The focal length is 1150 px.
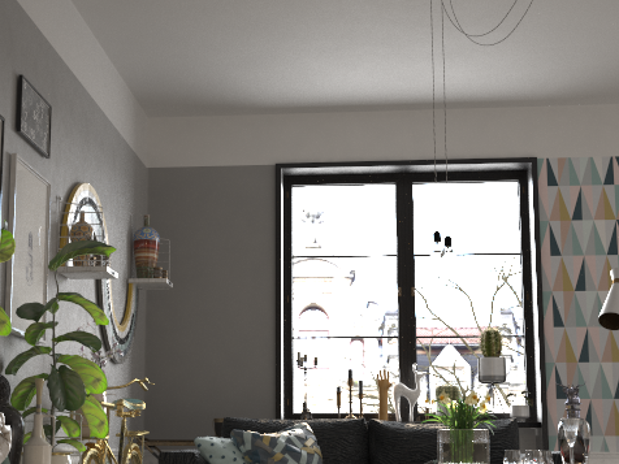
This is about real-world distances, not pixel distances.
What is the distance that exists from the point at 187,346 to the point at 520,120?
2.84 metres

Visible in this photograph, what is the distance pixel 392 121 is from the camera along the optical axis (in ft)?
27.2

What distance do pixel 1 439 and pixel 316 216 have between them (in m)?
35.6

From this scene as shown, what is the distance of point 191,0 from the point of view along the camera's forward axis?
6.25m

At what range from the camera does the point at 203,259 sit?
818cm

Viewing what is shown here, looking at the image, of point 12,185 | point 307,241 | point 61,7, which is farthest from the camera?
point 307,241

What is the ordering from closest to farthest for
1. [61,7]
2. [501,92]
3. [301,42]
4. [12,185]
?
[12,185] < [61,7] < [301,42] < [501,92]

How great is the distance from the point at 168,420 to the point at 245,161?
6.32ft

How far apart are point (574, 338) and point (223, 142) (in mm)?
2814

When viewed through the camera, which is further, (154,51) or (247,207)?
(247,207)

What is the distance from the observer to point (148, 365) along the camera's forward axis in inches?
317

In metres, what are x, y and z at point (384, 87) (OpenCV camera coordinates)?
(0.50, -0.97, 7.79)

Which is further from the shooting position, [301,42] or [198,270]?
[198,270]

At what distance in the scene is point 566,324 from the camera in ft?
26.1

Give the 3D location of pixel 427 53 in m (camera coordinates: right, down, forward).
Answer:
(0.72, -1.09, 7.15)

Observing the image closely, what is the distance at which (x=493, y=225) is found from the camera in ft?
129

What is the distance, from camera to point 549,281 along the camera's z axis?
8.03 metres

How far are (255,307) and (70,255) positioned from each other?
3088mm

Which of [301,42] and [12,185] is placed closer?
[12,185]

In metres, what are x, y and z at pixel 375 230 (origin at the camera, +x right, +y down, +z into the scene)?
(2.23, -0.04, 39.63)

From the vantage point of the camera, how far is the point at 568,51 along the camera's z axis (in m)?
7.15

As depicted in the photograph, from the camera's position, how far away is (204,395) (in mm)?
7994

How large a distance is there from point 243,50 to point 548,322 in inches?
111
